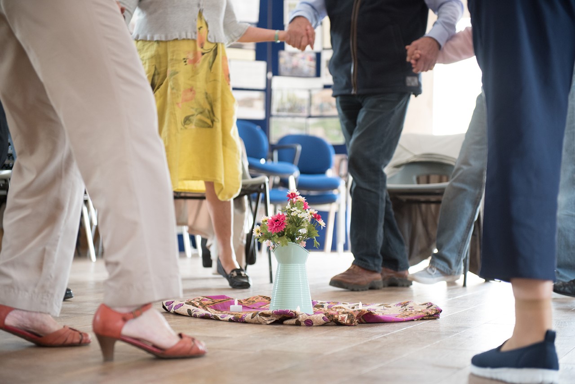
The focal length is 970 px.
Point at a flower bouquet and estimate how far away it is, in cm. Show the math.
Position in the image: (290, 251)
Endpoints: (290, 310), (291, 190)
Apparent size = sqrt((291 - 290)**2 + (310 - 190)**2) = 120 px
Actual size ~ 34.3 cm
Depth = focal length * actual size / apparent size = 970 * 34.3 / 120 = 277.3 cm
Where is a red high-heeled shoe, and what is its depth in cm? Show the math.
Position in the image: (114, 330)
Endpoints: (92, 323), (205, 353)
Apparent size = sqrt((205 - 92)**2 + (353 - 323)**2) = 117 px
Actual size ~ 24.9 cm
Depth = focal length * actual size / apparent size = 970 * 24.9 / 117 = 206.4 cm
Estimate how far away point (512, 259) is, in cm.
201.9
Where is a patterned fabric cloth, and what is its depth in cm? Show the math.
Position in the image: (299, 318)
Endpoints: (164, 307), (437, 314)
Apparent size = sqrt((437 - 164)**2 + (314 - 307)**2) = 273 px
Actual size ~ 77.7 cm
Depth = focal length * actual size / apparent size = 970 * 77.7 / 273 = 276.1 cm
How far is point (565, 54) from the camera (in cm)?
208.8
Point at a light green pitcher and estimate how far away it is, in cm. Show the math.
Position in the image: (291, 279)
Endpoints: (289, 242), (292, 310)
Apparent size = sqrt((292 - 289)**2 + (310 - 242)**2) = 68 px
Actual size ~ 19.2 cm
Depth = focal length * actual size / apparent size = 970 * 19.2 / 68 = 273.9 cm
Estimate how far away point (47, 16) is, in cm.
208.3
